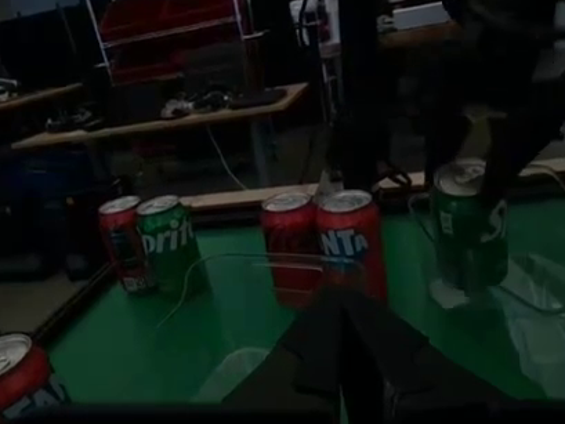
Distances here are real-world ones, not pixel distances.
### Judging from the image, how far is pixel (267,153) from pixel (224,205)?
It comes to 2.054 m.

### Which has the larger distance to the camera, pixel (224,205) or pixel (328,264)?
Pixel (224,205), by depth.

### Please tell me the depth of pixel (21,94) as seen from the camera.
About 3.557 m from the camera.

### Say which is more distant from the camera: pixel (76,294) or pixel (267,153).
That would be pixel (267,153).

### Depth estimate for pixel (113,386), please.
Looks like 0.451 m.

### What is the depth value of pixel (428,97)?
About 0.401 m.

